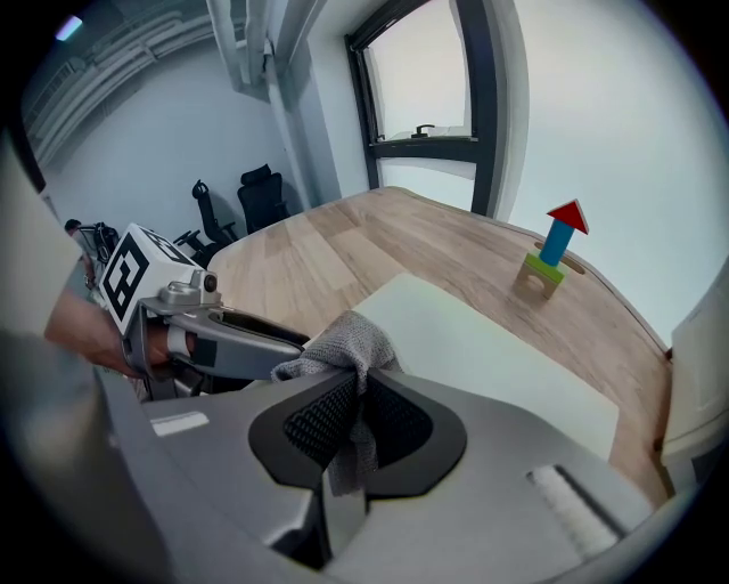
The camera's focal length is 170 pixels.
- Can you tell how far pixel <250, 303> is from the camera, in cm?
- Roughly 27.5 centimetres
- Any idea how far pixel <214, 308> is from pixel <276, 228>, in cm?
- Roughly 48.2 centimetres
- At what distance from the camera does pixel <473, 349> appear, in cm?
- Roughly 10.6 centimetres
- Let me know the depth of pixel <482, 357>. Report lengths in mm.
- Roughly 101 millimetres
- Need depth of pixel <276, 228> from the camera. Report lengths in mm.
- Roughly 535 millimetres
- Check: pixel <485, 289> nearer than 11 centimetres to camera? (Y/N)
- N
